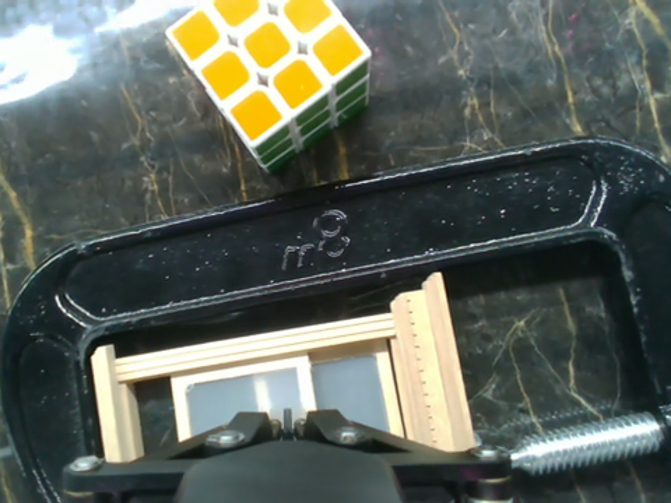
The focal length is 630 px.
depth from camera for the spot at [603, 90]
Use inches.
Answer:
11
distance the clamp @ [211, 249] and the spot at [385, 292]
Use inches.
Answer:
3
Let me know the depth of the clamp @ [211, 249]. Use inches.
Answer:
10
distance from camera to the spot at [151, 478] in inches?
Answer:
4
